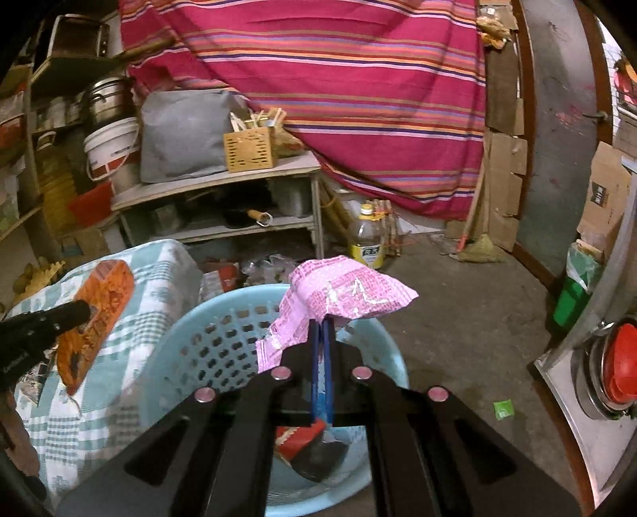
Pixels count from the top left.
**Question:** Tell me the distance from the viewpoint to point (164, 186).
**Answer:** 72.3 cm

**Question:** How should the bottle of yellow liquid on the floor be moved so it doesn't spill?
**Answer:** Keep it upright

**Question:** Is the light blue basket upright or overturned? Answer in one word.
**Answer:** Upright

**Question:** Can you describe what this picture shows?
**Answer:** A gripper holds a pink patterned packet over a light blue plastic basket in a cluttered storage room with shelves, a striped cloth hanging and a broom.

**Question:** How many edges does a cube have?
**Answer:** Twelve edges

